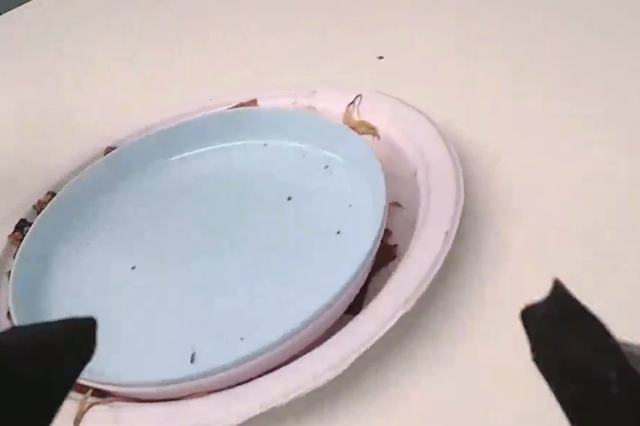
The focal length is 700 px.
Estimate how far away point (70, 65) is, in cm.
62.9
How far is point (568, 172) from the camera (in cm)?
35.2
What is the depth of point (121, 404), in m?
0.265
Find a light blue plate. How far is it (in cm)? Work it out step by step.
Location: (231, 226)
Edge pixels: (14, 321), (384, 177)
Apparent span = √((384 − 14)² + (321 − 177)²) = 397 px
Actual span ≈ 18.2 cm
Depth = focal length × actual span / apparent span = 700 × 18.2 / 397 = 32.1 cm
